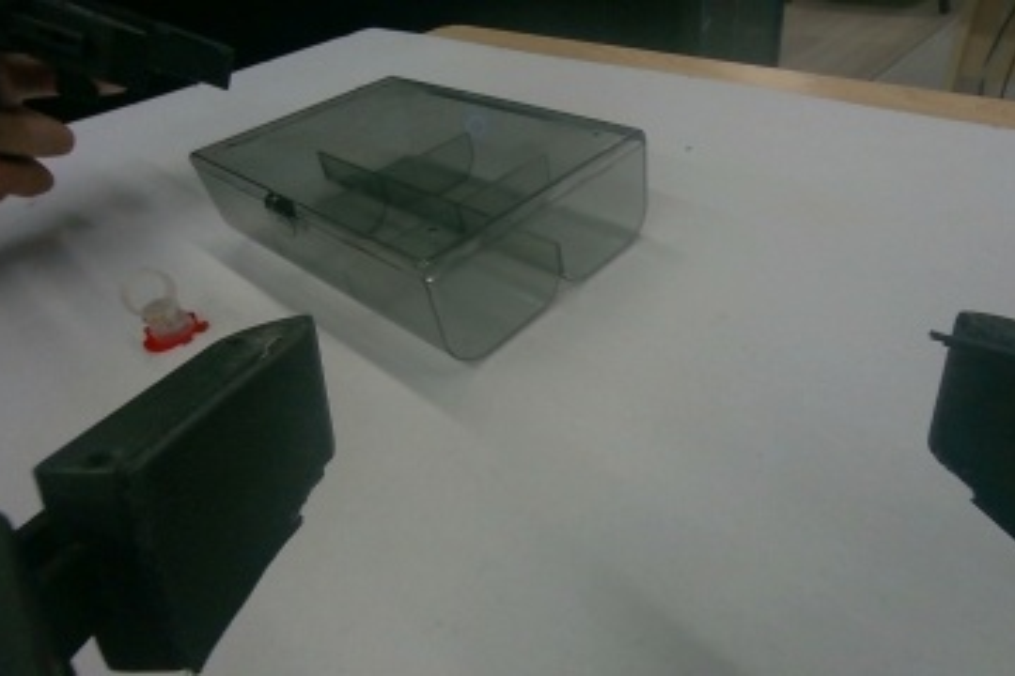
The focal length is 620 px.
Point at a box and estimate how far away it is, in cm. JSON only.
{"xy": [452, 249], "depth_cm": 20.4}
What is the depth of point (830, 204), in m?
0.297
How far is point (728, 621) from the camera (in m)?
0.151
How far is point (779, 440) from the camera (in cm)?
19.1
